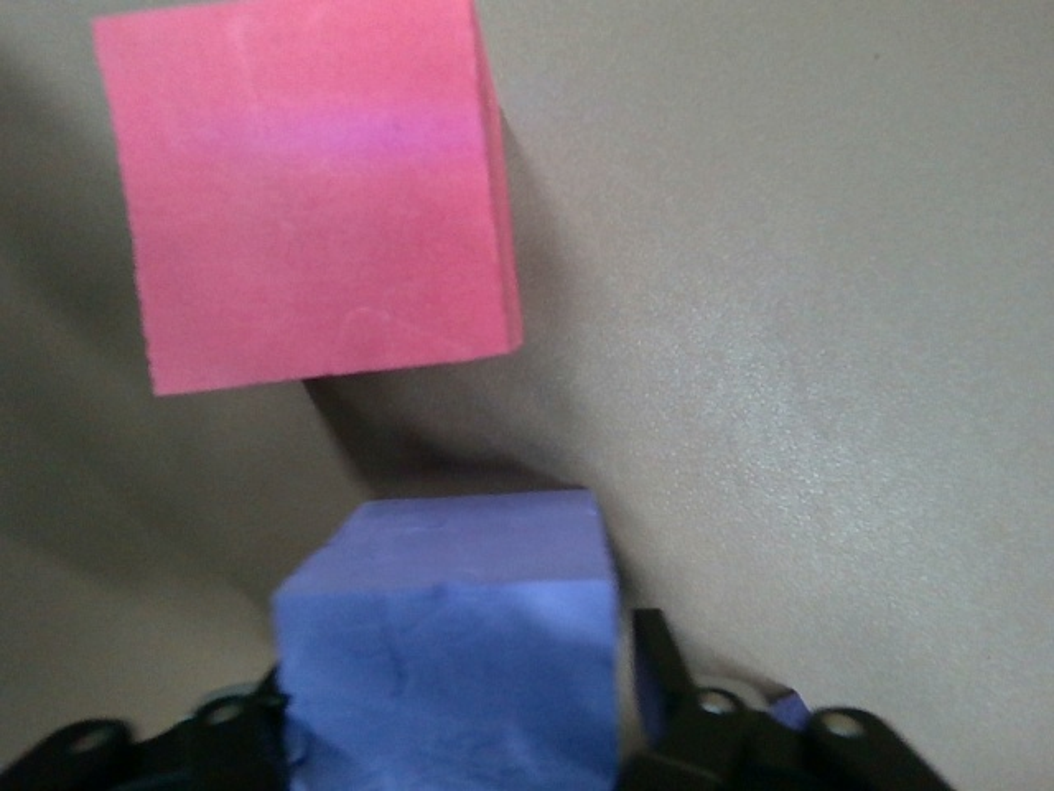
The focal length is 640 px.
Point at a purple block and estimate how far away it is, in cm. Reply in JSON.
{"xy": [448, 633], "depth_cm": 10.6}
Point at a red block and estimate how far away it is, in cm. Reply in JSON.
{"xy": [313, 163], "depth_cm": 9.8}
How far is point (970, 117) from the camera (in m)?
0.152
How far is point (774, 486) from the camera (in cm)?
16.4
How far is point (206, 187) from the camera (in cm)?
9.9
